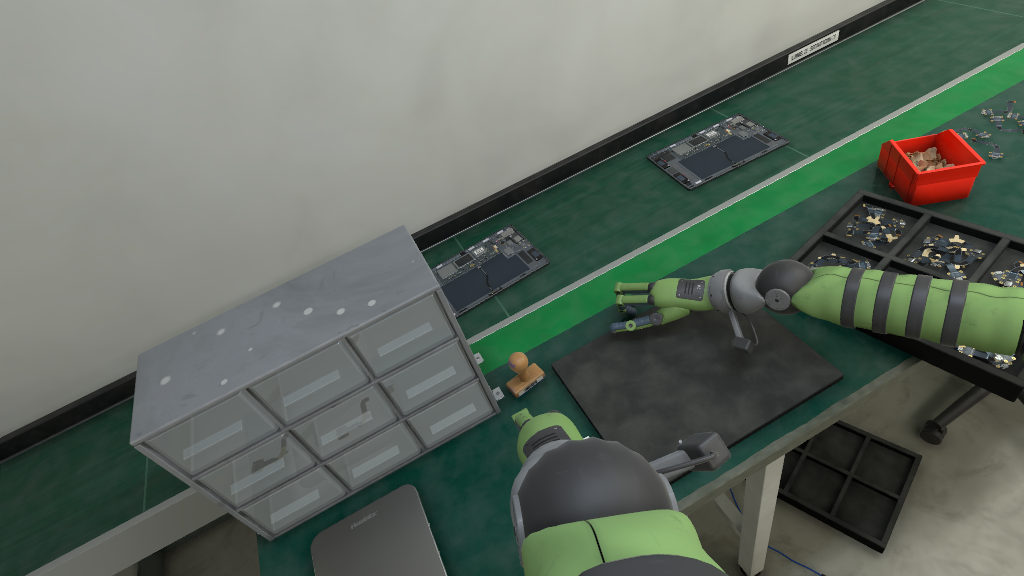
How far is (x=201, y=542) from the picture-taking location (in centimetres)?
174.3

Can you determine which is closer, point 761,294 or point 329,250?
point 761,294

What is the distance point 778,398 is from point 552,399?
1.088 feet

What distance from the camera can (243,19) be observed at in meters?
1.046

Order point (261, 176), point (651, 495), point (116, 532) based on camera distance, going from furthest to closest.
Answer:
point (261, 176), point (116, 532), point (651, 495)

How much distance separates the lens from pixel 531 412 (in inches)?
34.94

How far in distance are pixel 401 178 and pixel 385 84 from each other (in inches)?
9.06

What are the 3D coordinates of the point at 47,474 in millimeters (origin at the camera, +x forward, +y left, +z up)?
(1064, 890, -357)

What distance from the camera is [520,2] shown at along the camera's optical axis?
1.246 m

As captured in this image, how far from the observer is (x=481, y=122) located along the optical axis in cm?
137.3

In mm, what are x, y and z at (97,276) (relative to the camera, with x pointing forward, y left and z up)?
(1199, 895, 25)

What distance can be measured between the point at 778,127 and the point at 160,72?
127.6 cm

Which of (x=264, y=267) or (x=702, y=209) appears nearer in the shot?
(x=702, y=209)

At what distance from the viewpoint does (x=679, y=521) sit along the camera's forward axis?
0.732ft

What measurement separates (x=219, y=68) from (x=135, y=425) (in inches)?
28.80

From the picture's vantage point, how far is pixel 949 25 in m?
1.364

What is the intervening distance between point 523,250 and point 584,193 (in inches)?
8.48

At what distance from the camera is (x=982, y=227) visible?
87.8 cm

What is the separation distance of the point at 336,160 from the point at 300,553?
2.715 feet

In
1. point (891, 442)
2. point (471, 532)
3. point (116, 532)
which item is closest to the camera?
point (471, 532)

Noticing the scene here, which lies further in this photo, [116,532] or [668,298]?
[116,532]

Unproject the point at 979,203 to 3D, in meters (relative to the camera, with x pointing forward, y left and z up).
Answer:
(0.955, -0.805, 0.145)

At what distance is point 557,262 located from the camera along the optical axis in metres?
1.121
